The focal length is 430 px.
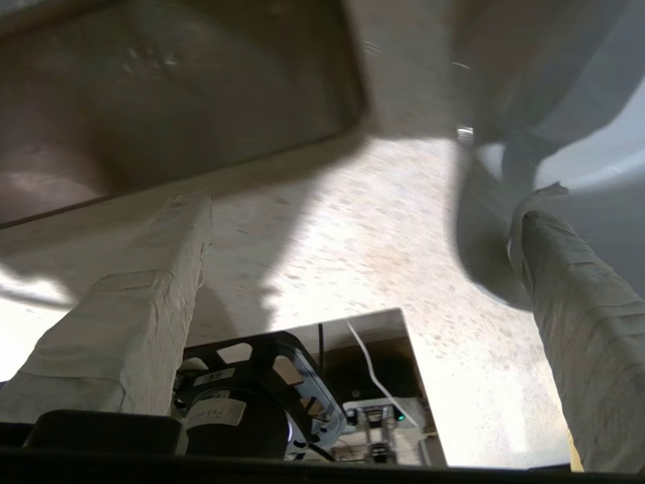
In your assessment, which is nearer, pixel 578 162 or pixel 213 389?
pixel 578 162

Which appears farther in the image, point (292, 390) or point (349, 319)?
point (292, 390)

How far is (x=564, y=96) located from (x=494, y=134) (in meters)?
0.02

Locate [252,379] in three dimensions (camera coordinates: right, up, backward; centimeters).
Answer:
(-5.6, -11.1, -34.6)

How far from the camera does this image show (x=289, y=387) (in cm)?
36.1

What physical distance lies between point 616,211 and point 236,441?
27.9 centimetres

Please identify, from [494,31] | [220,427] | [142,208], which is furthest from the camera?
[220,427]

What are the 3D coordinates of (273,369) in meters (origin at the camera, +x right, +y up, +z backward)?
(-0.041, -0.105, -0.355)

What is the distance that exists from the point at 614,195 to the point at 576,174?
15 millimetres

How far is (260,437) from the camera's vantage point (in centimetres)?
32.3

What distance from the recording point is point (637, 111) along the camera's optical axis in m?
0.14

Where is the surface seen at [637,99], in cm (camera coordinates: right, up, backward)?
(10.2, 4.6, -13.7)

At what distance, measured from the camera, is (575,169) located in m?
0.15

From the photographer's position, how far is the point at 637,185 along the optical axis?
0.497ft

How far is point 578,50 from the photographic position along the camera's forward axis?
12.7 cm

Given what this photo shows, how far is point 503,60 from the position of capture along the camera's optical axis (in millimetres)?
126

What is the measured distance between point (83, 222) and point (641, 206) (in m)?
0.21

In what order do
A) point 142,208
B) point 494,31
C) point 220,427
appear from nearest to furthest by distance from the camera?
1. point 494,31
2. point 142,208
3. point 220,427

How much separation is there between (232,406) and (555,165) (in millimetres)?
284

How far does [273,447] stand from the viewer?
0.33 meters

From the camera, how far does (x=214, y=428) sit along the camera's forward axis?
0.32m

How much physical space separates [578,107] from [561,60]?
2.0 centimetres

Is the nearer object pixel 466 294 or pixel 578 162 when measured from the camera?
pixel 578 162
